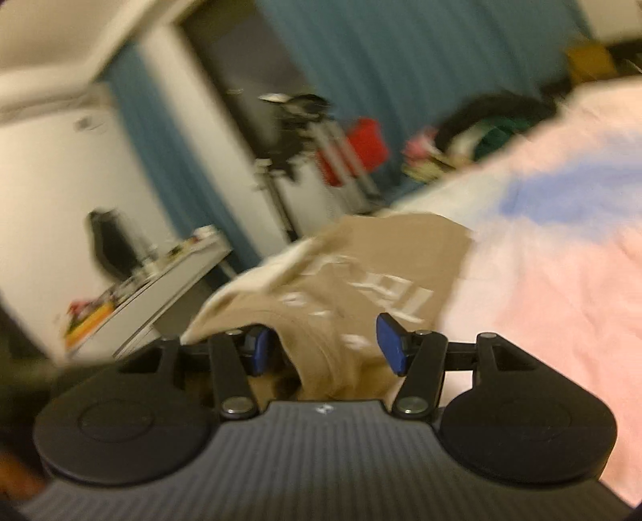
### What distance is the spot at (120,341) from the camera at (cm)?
Estimated at 102.5 centimeters.

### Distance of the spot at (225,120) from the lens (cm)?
It's roughly 177.7 centimeters from the lens.

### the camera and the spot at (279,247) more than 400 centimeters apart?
no

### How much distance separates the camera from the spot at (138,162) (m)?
The spot at (138,162) sits about 1.861 meters away.

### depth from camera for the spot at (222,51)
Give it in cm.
The depth is 163.5 centimeters.

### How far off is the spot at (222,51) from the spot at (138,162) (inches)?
About 40.6 inches.

